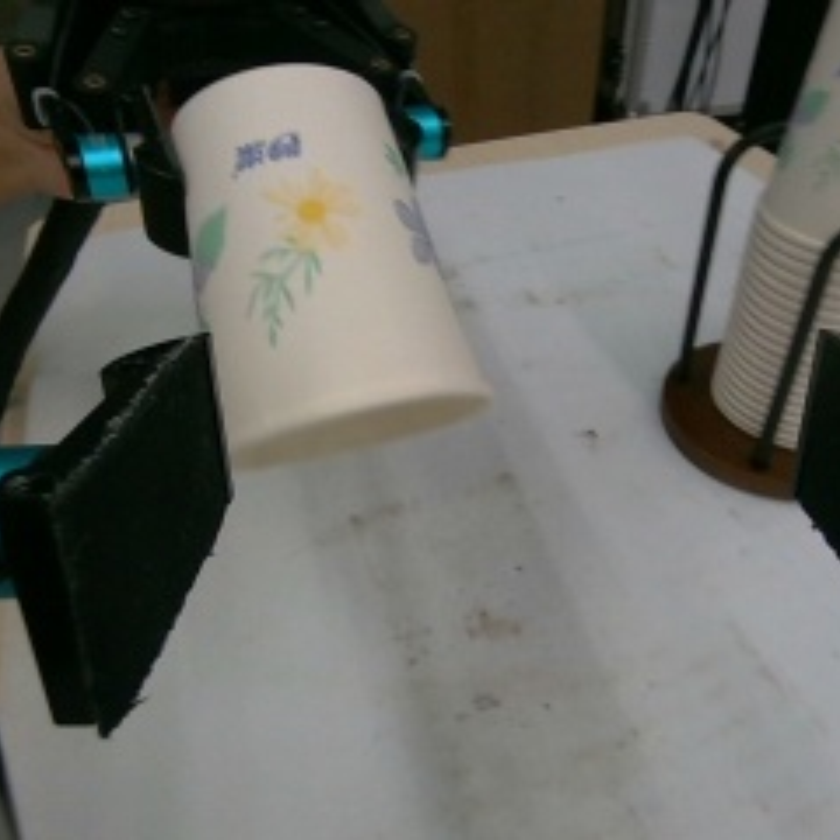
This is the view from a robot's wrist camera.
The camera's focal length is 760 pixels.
> Compute the real length of the white paper cup seen at <344, 362>. I need it in millimetres.
85 mm
> Would a 20 mm slot accommodate the white paper cup seen at <344, 362> widthwise? Yes or no?
no
> Looking at this photo, what's the depth of the white paper cup seen at <344, 362> (millimetres)?
149 mm
